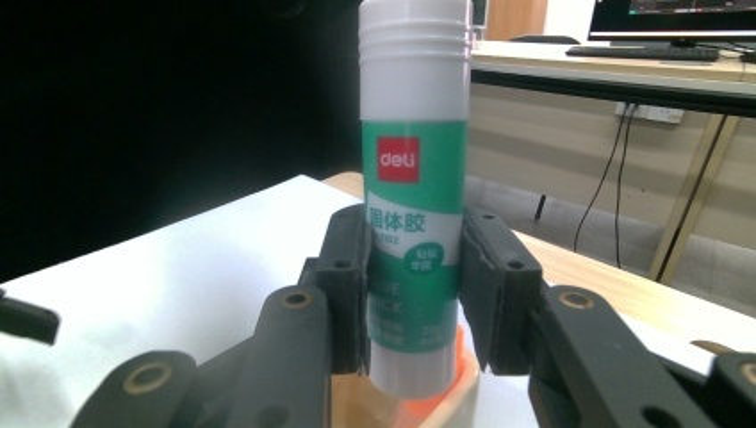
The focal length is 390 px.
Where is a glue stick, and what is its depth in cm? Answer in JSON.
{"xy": [412, 31], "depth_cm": 7.8}
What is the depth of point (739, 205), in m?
1.120
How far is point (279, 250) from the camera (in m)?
0.442
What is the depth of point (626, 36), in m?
1.383
